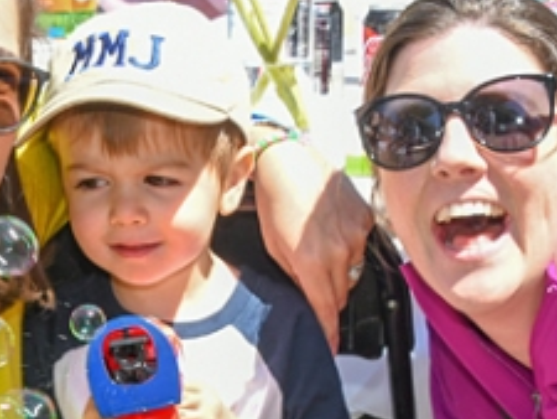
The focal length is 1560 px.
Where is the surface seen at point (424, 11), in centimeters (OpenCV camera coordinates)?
(18, -25, 201)

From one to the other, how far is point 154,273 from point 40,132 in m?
0.28

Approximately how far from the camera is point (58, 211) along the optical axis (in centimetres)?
228

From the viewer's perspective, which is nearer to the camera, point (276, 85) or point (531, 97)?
point (531, 97)

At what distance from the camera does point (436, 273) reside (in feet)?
6.32

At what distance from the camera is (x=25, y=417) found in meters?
2.05

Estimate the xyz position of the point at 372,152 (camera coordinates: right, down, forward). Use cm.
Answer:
(12, -7, 196)

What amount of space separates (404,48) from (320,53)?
1179mm

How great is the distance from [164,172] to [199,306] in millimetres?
203

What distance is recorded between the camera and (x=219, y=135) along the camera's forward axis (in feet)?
7.19

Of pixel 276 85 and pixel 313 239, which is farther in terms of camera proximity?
pixel 276 85

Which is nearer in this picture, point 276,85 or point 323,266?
point 323,266

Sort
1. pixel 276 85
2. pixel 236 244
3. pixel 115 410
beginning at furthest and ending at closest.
pixel 276 85 → pixel 236 244 → pixel 115 410

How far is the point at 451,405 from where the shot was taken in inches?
85.4

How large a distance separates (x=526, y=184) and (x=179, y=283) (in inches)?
21.7

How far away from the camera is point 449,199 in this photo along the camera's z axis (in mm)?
1914

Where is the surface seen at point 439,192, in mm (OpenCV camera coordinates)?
(195, -21, 1920)

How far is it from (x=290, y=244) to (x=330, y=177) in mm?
123

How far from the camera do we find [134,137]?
2127 mm

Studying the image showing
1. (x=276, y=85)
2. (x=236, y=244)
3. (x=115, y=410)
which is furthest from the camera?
(x=276, y=85)

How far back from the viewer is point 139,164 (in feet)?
7.01

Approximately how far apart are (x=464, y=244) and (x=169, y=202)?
43 cm

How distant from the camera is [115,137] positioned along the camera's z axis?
6.99 feet
